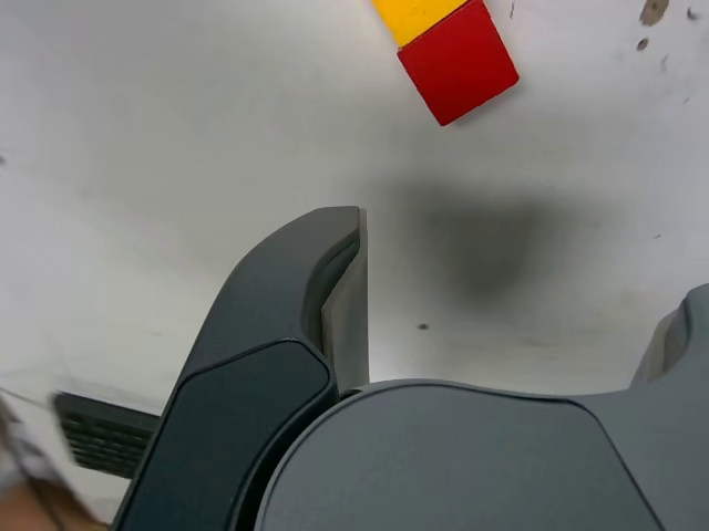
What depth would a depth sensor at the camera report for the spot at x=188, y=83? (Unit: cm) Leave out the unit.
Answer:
24.3
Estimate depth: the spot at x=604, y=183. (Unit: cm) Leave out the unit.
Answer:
23.3
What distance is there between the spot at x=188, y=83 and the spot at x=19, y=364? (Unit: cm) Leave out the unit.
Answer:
36.8
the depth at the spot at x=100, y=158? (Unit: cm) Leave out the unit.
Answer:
27.8
